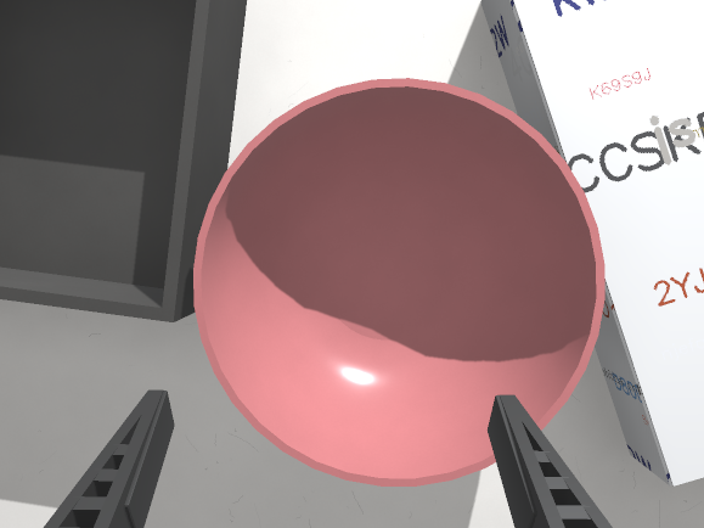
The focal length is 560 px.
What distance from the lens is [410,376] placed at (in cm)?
25.5

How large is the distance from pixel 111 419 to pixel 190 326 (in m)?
0.06

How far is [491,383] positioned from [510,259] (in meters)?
0.05

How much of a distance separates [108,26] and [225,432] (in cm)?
19.9

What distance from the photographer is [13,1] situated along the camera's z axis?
255 millimetres

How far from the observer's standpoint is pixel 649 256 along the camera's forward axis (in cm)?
23.0

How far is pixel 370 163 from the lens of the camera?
24.7cm

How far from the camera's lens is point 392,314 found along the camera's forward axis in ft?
0.85

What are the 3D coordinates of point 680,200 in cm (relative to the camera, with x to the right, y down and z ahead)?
(12.8, -2.5, 22.9)

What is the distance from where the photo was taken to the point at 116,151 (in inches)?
10.17

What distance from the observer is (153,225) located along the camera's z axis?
260mm

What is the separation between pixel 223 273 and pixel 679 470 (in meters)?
0.20

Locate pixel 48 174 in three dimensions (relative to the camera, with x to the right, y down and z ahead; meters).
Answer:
(-0.144, -0.042, 0.259)

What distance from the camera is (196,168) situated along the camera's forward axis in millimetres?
212
